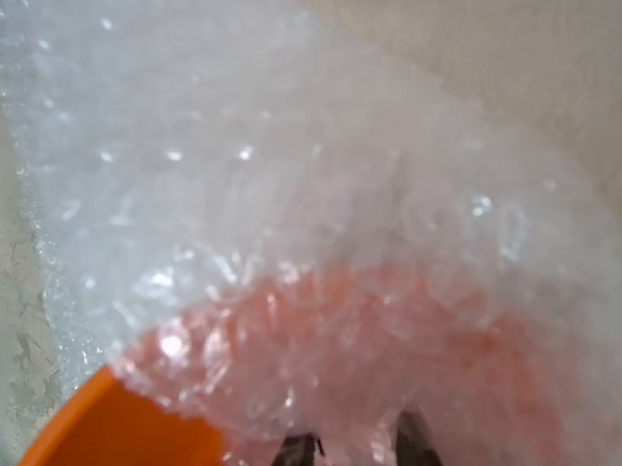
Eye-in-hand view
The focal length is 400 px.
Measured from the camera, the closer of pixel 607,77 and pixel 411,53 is pixel 607,77.
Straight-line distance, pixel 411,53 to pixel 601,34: 4.1 cm.
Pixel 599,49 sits 7.4 cm from the camera.
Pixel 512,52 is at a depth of 8.4 cm.
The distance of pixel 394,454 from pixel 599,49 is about 9.0 cm.
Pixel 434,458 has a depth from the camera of 8.0 cm.
